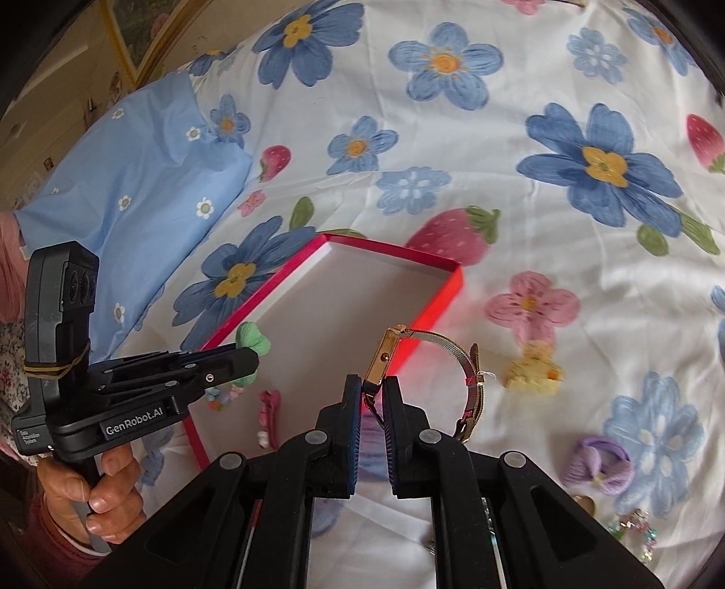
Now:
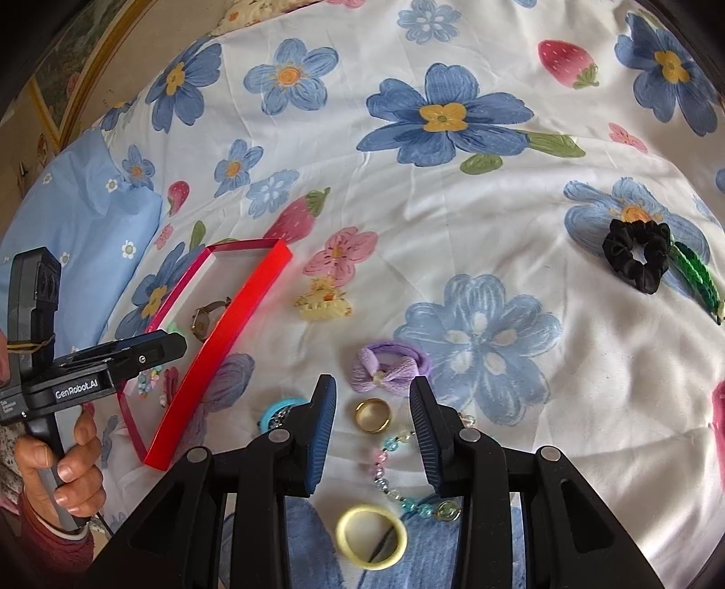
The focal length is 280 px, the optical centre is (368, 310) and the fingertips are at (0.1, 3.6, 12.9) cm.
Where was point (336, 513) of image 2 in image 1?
out of view
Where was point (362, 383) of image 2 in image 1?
[578, 480]
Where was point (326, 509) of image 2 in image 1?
out of view
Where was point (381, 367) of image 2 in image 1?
[602, 467]
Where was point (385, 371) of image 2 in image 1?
[604, 472]
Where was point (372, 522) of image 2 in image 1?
out of view
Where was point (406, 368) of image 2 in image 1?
[625, 473]
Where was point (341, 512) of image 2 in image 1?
out of view
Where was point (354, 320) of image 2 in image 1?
[560, 401]
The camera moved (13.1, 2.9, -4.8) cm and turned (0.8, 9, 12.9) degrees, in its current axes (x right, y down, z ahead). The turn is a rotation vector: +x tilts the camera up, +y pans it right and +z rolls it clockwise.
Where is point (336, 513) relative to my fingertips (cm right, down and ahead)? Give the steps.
Match in image 1: out of view, so can't triangulate
Depth by eye ≈ 12.6 cm
Right of the camera ≈ -1.8 cm
Down from the camera ≈ 11.4 cm
Offset = (right, down, depth) − fingertips = (-1.8, 11.4, 12.6) − (0.1, 3.6, 12.9) = (-1.9, 7.8, -0.3) cm
Would closing now pinch that exact spot? no
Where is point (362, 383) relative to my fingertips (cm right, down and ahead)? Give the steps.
Match in image 1: (578, 480)
Lens distortion: too large to triangulate
Depth by eye ≈ 17.5 cm
Right of the camera = (x − centre x) × depth ÷ focal length = (362 − 368) × 17.5 ÷ 280 = -0.4 cm
Down from the camera = (y − centre y) × depth ÷ focal length = (383 − 310) × 17.5 ÷ 280 = 4.6 cm
Offset = (right, down, depth) − fingertips = (-0.4, 4.6, 17.5) − (0.1, 3.6, 12.9) = (-0.5, 1.0, 4.6) cm
Would closing now pinch that exact spot? no
